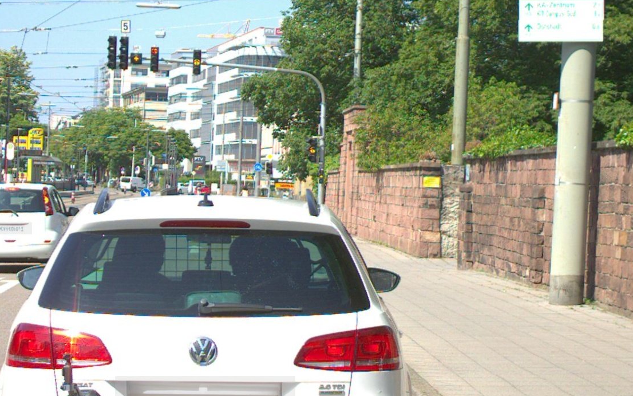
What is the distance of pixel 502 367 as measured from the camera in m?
15.4

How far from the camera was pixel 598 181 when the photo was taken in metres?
23.5

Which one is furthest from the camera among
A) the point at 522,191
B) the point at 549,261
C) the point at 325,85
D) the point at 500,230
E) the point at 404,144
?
the point at 325,85

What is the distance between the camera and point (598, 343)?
57.3 ft

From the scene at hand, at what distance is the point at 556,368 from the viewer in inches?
604

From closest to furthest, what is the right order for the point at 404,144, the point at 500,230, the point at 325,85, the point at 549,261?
the point at 549,261 < the point at 500,230 < the point at 404,144 < the point at 325,85

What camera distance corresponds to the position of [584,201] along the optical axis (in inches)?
925

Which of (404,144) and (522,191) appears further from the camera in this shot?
(404,144)

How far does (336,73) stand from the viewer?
244 feet

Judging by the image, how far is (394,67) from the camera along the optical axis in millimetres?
70834

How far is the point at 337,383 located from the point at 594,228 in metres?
17.8

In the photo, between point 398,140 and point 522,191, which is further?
point 398,140

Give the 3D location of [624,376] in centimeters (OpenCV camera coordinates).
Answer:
(230, 133, 1476)

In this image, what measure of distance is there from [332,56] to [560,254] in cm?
4834

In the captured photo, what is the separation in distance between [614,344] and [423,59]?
4721 cm

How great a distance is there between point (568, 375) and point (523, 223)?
658 inches

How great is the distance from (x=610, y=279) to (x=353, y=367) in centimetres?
1712

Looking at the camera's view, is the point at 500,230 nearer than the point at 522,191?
No

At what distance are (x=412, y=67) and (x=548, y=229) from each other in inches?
1675

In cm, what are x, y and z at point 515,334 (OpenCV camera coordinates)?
(183, 124, 1805)

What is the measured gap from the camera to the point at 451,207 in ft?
135

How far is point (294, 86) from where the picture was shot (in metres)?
76.3

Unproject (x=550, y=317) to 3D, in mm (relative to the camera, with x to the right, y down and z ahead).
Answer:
(2440, 1239, 20622)
